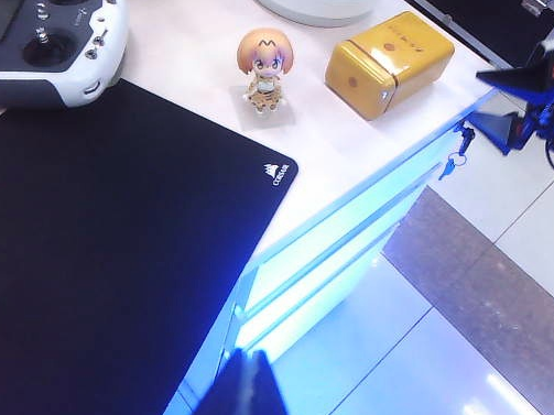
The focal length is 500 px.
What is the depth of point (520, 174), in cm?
162.4
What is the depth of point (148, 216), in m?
0.437
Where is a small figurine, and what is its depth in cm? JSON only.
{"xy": [263, 68], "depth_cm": 48.7}
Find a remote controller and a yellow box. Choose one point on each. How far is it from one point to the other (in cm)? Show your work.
Remote controller: at (30, 36), depth ≈ 47.0 cm
Yellow box: at (389, 64), depth ≈ 54.8 cm
Difference in the image plane ≈ 35.0 cm
Depth difference = 54.8 − 47.0 = 7.8 cm
Total distance = √(difference in the image plane² + depth difference²) = √(35.0² + 7.8²) = 35.9 cm
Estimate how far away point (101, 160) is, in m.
0.463
